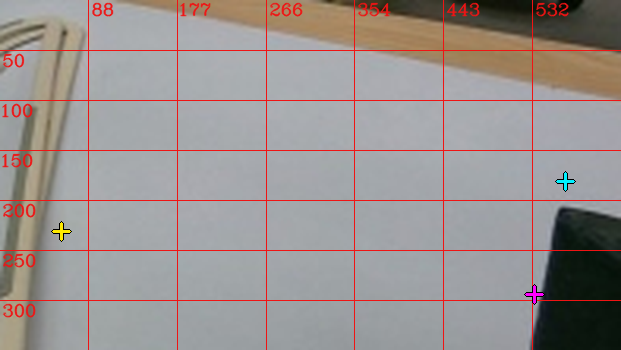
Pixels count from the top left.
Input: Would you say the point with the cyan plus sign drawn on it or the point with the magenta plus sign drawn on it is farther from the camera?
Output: point with the cyan plus sign drawn on it
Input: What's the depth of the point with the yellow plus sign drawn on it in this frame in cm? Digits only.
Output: 31.0
